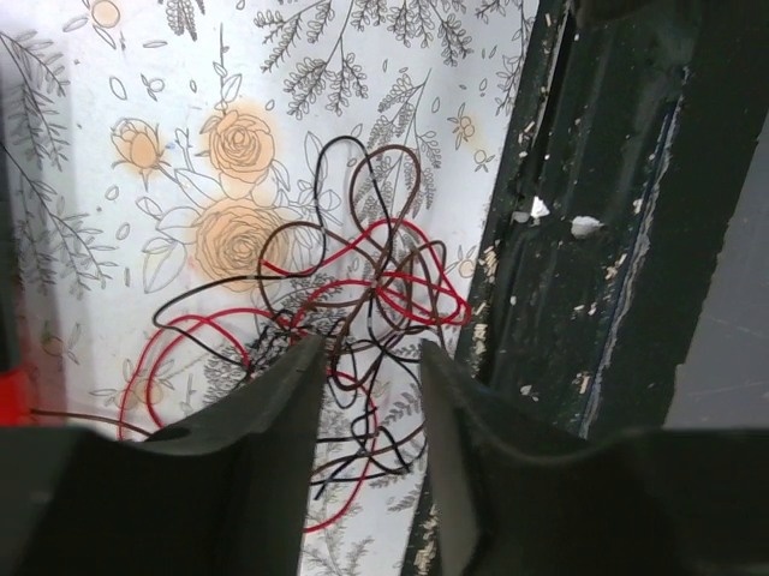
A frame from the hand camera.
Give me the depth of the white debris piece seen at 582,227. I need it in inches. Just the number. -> 9.4
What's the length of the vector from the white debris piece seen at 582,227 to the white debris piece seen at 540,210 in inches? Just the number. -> 1.0
